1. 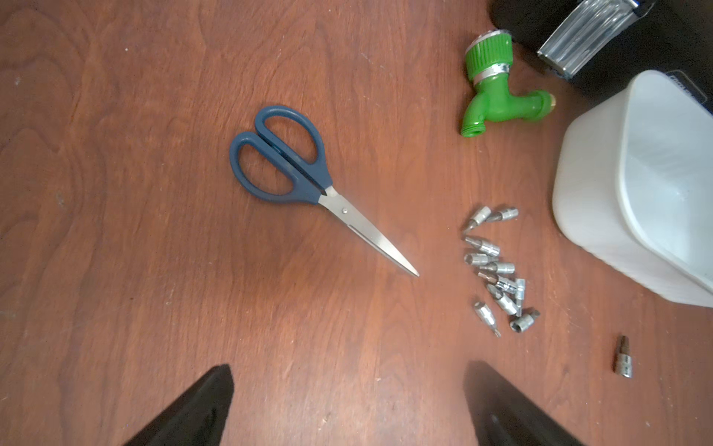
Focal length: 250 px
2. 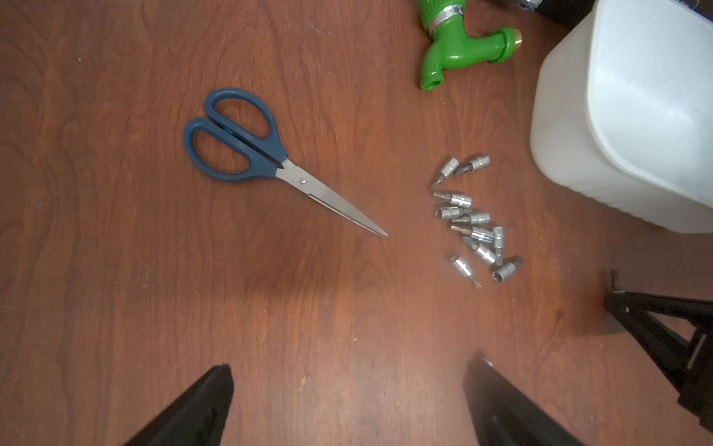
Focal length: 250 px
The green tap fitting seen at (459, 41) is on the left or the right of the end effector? To reach the green tap fitting seen at (459, 41), the hand has to go right.
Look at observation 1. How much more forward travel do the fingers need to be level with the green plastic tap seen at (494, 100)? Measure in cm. Moving straight along its axis, the tool tip reaches the level of the green plastic tap seen at (494, 100) after 18.8 cm.
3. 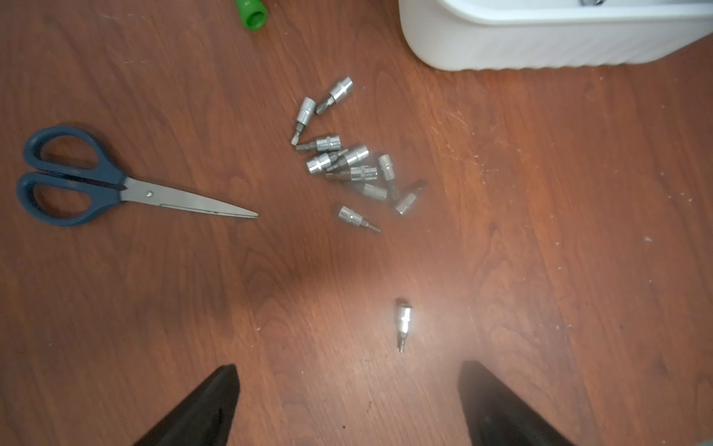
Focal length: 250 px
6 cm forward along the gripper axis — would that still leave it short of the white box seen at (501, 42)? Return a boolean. true
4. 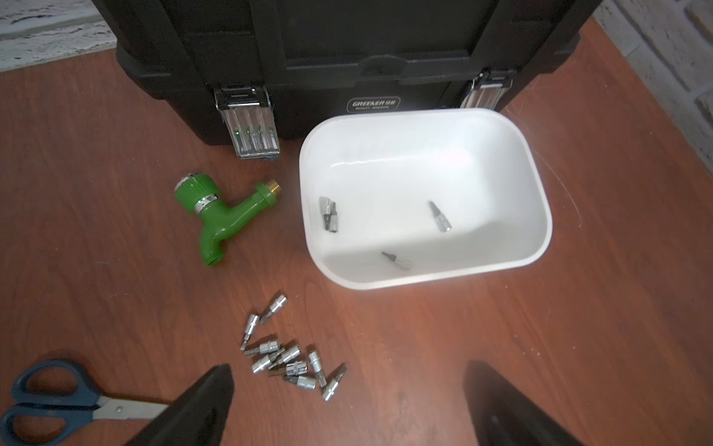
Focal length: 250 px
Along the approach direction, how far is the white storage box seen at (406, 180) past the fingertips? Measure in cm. The gripper's remaining advance to be level with the white storage box seen at (406, 180) is 24.5 cm.
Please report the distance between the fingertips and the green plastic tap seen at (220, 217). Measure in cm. From the fingertips, the distance to the green plastic tap seen at (220, 217) comes to 22.4 cm.
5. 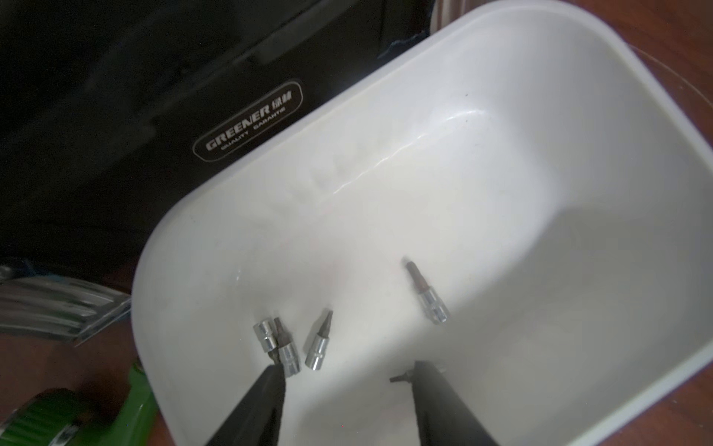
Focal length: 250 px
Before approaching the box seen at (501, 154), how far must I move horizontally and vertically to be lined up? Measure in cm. The sideways and vertical offset from the gripper's axis to the box seen at (501, 154) is 10.1 cm to the right and 5.4 cm up.
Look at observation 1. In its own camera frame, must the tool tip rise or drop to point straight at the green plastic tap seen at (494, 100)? In the gripper's camera frame, the direction toward the green plastic tap seen at (494, 100) is up.
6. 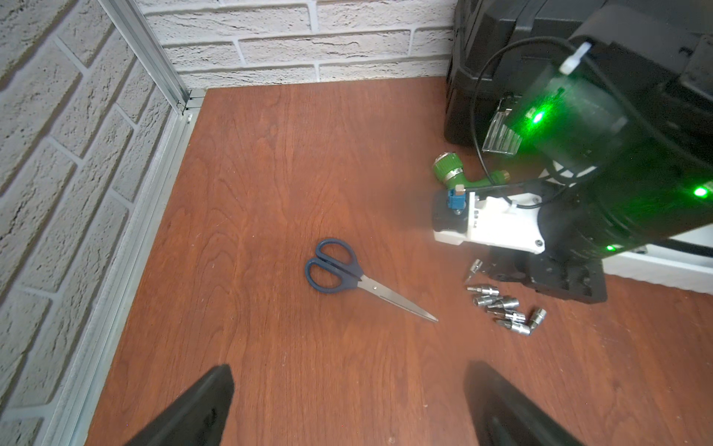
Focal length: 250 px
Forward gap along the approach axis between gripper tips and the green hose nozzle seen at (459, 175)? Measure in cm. The gripper's remaining advance to be level with the green hose nozzle seen at (459, 175) is 27.7 cm.
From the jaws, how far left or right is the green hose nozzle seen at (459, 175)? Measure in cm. The left/right displacement of the green hose nozzle seen at (459, 175) relative to the tool tip is 14.9 cm to the right.
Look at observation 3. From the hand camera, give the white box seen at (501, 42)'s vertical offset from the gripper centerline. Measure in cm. In the gripper's frame, the white box seen at (501, 42) sits relative to its pointing line, up or down, at 11.5 cm up.
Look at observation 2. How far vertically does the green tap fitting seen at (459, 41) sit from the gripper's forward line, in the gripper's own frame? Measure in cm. The vertical component of the green tap fitting seen at (459, 41)'s offset from the gripper axis, in the wrist image, is 12.6 cm up.
